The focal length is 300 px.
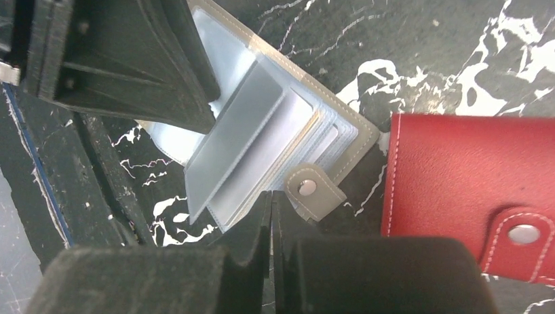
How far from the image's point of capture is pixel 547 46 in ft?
0.456

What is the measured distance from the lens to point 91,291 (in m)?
0.030

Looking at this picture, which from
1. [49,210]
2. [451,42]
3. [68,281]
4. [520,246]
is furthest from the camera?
[49,210]

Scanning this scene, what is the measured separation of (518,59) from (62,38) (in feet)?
0.663

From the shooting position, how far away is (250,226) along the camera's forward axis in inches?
3.78

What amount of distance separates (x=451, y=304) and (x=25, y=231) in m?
0.392

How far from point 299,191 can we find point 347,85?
0.072 m

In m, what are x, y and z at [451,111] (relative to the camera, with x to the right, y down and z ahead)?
(0.092, -0.024, 0.155)

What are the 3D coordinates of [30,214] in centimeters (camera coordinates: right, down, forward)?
(-25.0, 5.8, 29.3)

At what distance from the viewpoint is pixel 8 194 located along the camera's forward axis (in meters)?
0.304

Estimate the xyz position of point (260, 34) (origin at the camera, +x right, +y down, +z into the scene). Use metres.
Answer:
(-0.011, -0.080, 0.191)

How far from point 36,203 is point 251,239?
0.310 m

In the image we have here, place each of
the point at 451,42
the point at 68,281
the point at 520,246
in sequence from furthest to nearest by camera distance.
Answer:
the point at 451,42 > the point at 520,246 > the point at 68,281

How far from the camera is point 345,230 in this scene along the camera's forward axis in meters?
0.180

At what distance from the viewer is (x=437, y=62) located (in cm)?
15.5

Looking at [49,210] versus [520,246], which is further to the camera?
[49,210]

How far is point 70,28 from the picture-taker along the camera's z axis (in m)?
0.111

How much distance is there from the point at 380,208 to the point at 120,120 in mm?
211

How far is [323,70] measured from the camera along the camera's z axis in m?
0.178

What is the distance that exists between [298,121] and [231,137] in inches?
1.56

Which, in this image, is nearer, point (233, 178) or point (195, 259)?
point (195, 259)

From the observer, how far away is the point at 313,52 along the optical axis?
0.179 meters
